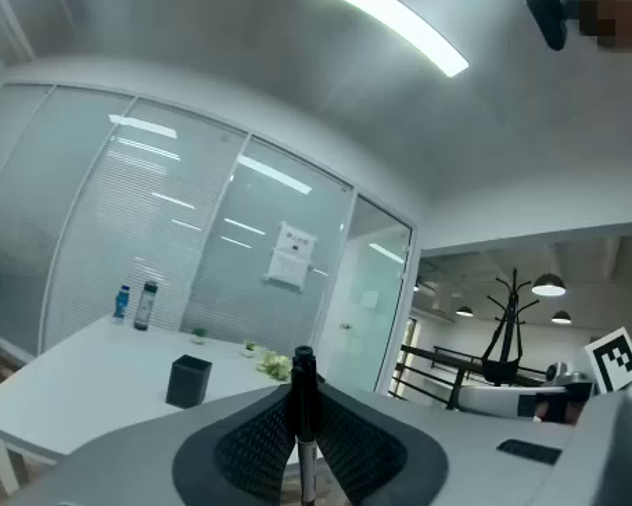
[INFO] pixel of the dark marker: (302, 440)
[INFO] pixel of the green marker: not in the image
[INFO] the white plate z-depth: no white plate in this image
